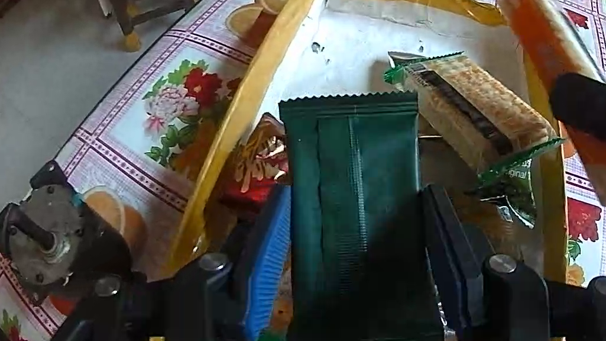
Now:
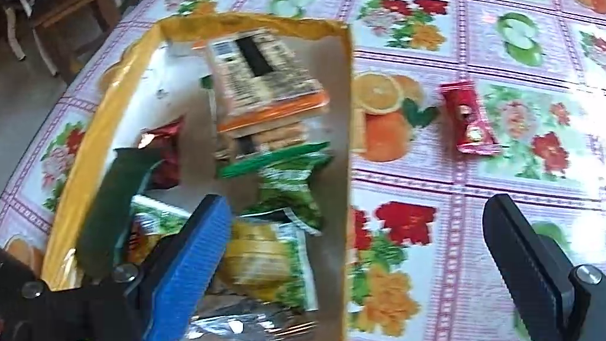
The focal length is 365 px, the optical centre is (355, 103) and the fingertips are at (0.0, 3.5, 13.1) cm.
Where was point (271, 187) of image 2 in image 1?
[504, 172]
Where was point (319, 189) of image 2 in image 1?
[534, 179]
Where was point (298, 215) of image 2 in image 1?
[513, 203]
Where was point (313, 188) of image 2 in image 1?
[532, 177]
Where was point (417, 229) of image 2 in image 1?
[587, 226]
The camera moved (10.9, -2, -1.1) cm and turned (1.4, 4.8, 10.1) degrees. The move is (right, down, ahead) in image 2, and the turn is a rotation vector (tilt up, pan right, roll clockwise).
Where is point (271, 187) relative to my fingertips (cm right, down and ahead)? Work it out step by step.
Same point in image 1: (504, 172)
Lens distortion: small
With the camera's turn undone = (504, 172) rotated by (-1.4, -4.8, -10.1) degrees = (480, 155)
Disparity in x = 480 − 271 = 209 px
Pixels from centre = 480 − 355 = 125 px
Depth = (focal length × move right − pixels from centre × move ahead) / disparity = (365 × 10.9 − 125 × (-1.1)) / 209 = (3978.5 − (-137.5)) / 209 = 4116 / 209 = 19.7 cm
Right of the camera ≈ -4.7 cm
Down from the camera ≈ 4.7 cm
From the fingertips = (right, down, depth) − fingertips = (-4.7, 4.7, 19.7) − (0.0, 3.5, 13.1) = (-4.7, 1.2, 6.6) cm
Between the fingers? no
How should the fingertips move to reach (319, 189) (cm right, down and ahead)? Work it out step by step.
Same point in image 1: (534, 179)
Lens distortion: large, but it mostly cancels out here
With the camera's turn undone = (534, 179) rotated by (-1.4, -4.8, -10.1) degrees = (509, 156)
Disparity in x = 509 − 319 = 190 px
Pixels from centre = 509 − 355 = 154 px
Depth = (focal length × move right − pixels from centre × move ahead) / disparity = (365 × 10.9 − 154 × (-1.1)) / 190 = (3978.5 − (-169.4)) / 190 = 4147.9 / 190 = 21.8 cm
Right of the camera ≈ -2.2 cm
Down from the camera ≈ 5.3 cm
From the fingertips = (right, down, depth) − fingertips = (-2.2, 5.3, 21.8) − (0.0, 3.5, 13.1) = (-2.2, 1.8, 8.7) cm
Between the fingers? no
